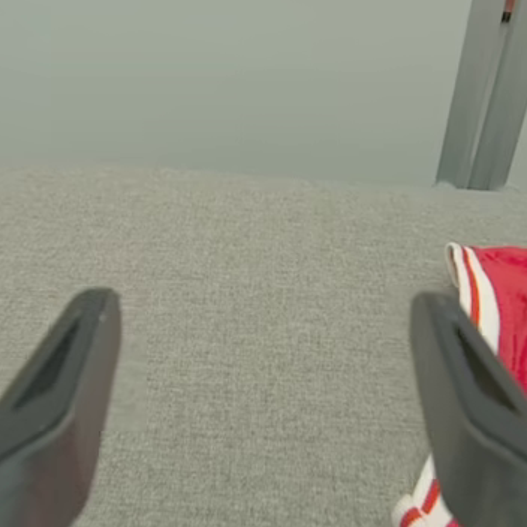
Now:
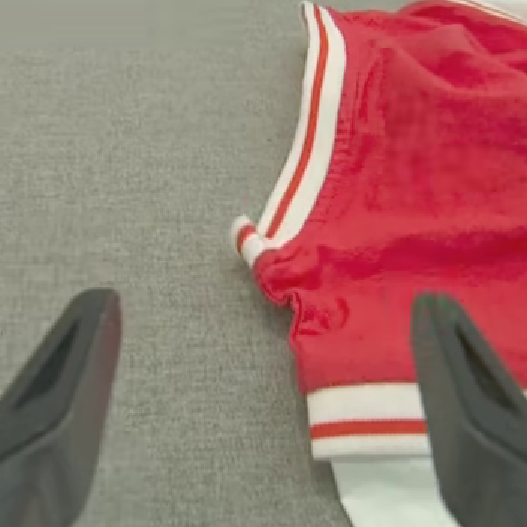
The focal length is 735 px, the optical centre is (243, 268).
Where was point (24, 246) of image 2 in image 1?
[186, 494]
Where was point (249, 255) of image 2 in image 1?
out of view
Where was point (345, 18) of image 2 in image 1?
[488, 257]
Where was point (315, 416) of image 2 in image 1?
out of view
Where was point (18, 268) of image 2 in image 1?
[181, 521]
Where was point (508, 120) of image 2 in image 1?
out of view
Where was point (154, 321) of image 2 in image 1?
out of view
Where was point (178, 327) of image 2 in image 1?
out of view
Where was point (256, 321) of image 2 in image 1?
out of view
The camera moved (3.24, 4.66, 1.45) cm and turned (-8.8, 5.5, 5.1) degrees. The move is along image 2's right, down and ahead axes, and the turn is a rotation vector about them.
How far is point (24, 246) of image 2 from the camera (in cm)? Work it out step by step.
Same point in image 1: (186, 494)
Lens distortion: small
Without the rotation = (186, 494) rotated by (8.8, -5.5, -5.1) degrees = (132, 384)
Disparity in y = 384 - 246 = 138 px
Pixels from centre = 384 - 268 = 116 px
Depth = (focal length · move down - pixels from centre · move ahead) / disparity = (735 · 4.66 - 116 · 1.45) / 138 = (3425.1 - 168.2) / 138 = 3256.9 / 138 = 23.6 cm
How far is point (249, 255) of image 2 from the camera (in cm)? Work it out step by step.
Same point in image 1: out of view, so can't triangulate
Depth by eye ≈ 21.2 cm
